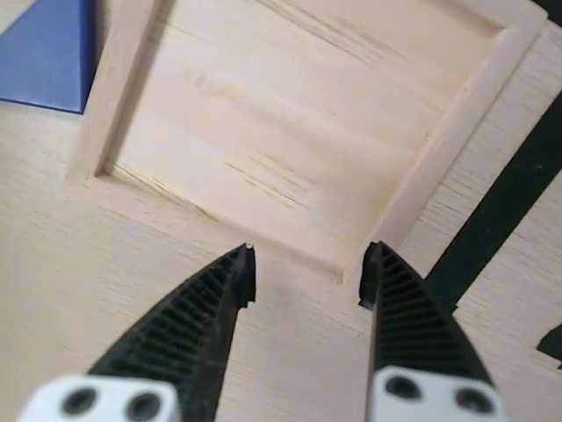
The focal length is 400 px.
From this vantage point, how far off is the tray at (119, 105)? 13.9cm, roughly.
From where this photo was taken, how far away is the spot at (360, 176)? Around 14.9cm.
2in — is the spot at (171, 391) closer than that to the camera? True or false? false
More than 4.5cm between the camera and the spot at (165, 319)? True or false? true
